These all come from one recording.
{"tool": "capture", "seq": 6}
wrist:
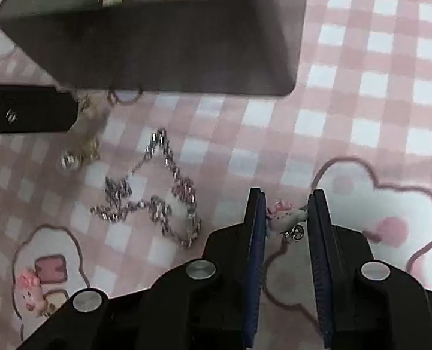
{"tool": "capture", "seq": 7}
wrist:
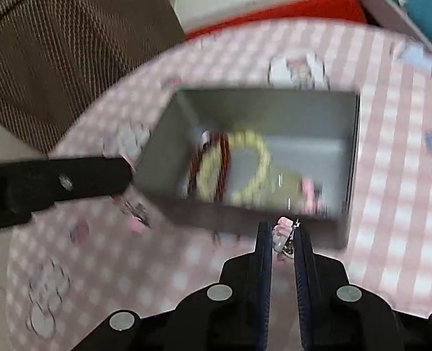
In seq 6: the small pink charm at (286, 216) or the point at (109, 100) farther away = point at (109, 100)
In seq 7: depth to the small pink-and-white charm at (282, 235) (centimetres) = 13.6
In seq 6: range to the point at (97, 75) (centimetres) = 18.2
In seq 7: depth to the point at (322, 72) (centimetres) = 29.8
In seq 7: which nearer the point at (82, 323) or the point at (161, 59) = point at (82, 323)
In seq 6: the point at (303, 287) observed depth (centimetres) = 13.9
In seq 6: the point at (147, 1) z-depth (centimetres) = 11.6
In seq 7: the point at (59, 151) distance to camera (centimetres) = 38.1
